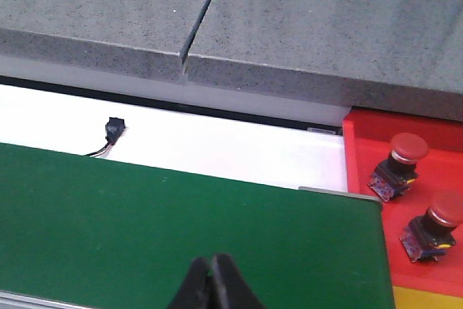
What is the lateral distance, with direction, from the gripper tips to the red button at (409, 145)?
=> right by 20.3 cm
What's the approach-axis offset to the red button at (409, 145) from the fingertips?
=> 29.6 cm
